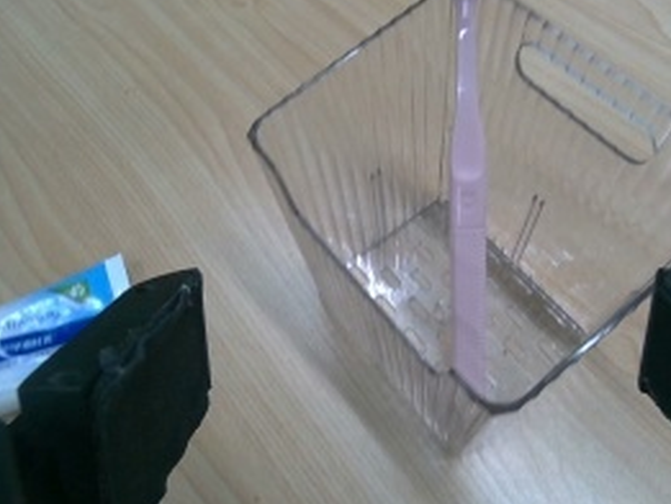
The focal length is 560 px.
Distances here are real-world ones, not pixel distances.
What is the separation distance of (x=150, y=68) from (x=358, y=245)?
0.599 feet

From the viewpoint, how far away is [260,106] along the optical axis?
31.6 centimetres

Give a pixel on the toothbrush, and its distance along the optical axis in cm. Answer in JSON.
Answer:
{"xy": [464, 191], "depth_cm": 18.4}

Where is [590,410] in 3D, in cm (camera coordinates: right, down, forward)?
(10.3, 6.4, 21.7)

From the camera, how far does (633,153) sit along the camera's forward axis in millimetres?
163

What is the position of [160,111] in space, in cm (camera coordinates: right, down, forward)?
(-9.7, -7.8, 32.3)

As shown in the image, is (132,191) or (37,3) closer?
(132,191)

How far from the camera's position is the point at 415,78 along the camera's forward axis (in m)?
0.198

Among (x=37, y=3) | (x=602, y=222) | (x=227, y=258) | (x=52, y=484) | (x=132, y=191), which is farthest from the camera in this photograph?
(x=37, y=3)

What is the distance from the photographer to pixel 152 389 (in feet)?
0.255

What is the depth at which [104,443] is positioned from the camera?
6.6cm

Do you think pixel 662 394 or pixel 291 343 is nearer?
pixel 662 394

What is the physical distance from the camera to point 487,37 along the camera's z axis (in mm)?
180

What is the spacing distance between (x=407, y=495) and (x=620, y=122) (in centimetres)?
15.3

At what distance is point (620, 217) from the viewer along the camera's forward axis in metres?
0.192

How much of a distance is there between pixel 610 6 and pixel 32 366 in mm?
358

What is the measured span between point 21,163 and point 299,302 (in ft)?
0.591

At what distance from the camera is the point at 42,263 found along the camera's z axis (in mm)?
283
